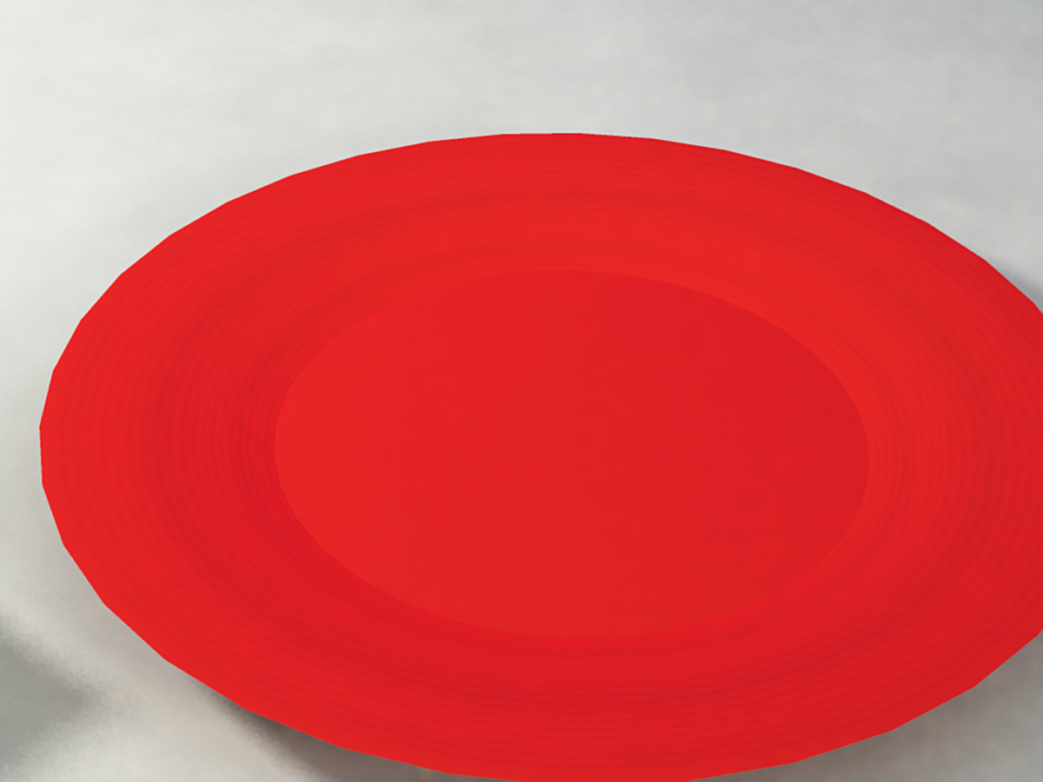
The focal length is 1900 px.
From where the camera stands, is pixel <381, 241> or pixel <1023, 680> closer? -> pixel <1023, 680>
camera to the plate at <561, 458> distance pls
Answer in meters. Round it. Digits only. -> 0.44
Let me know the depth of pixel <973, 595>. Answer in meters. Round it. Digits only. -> 0.39
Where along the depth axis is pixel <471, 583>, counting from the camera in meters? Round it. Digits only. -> 0.40
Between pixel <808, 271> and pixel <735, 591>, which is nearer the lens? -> pixel <735, 591>
